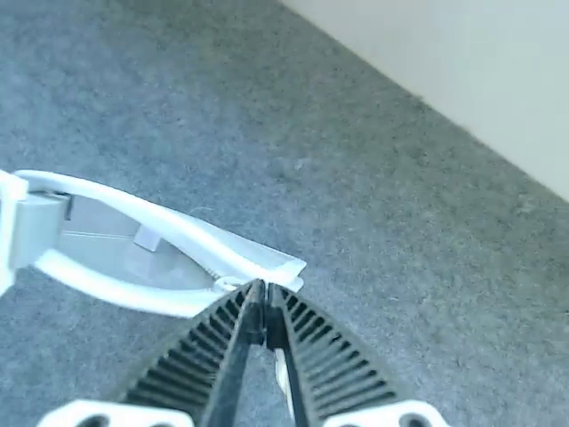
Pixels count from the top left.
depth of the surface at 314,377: 0.089 m
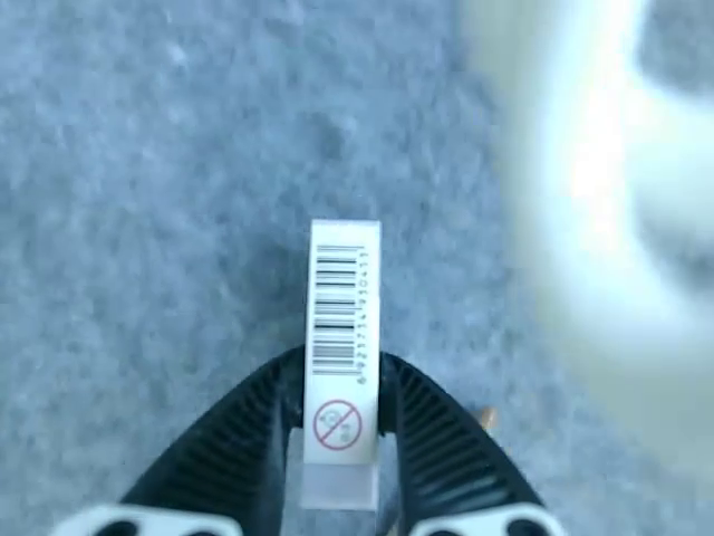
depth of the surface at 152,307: 0.135 m
